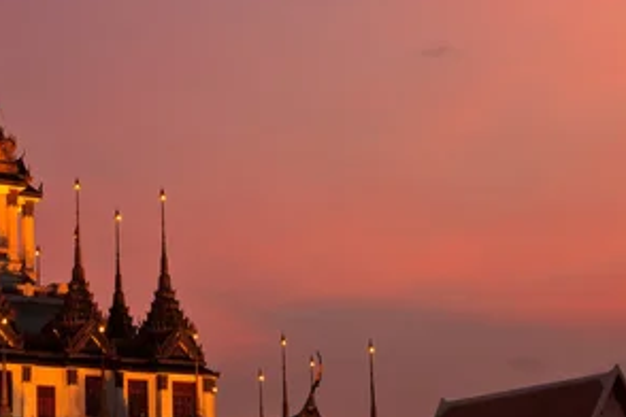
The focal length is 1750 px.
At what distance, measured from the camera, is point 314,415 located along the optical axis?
1245 inches

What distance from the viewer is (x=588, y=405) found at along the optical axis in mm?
48653

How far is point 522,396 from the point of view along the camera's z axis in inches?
2015

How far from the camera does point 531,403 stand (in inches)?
1995
